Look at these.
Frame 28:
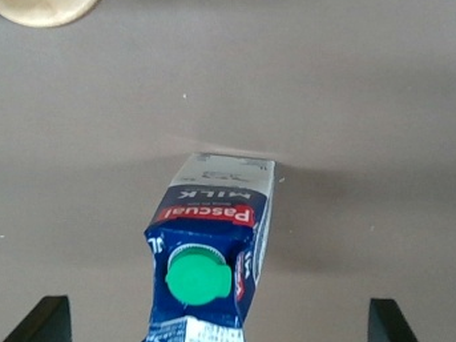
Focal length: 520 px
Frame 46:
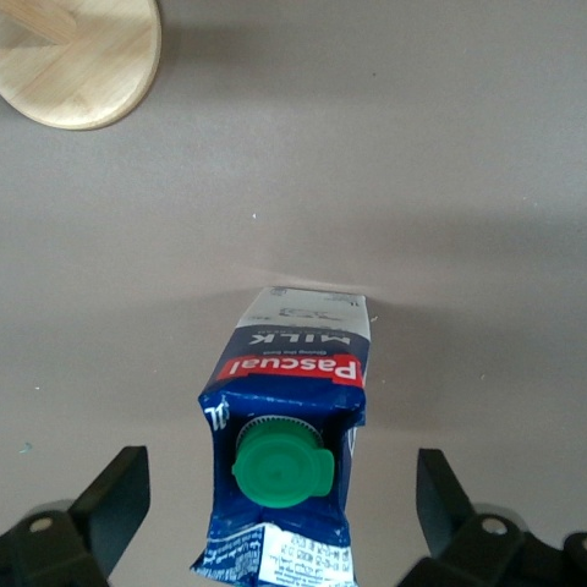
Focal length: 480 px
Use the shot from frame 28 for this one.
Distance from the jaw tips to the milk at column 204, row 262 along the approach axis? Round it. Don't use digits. eleven centimetres
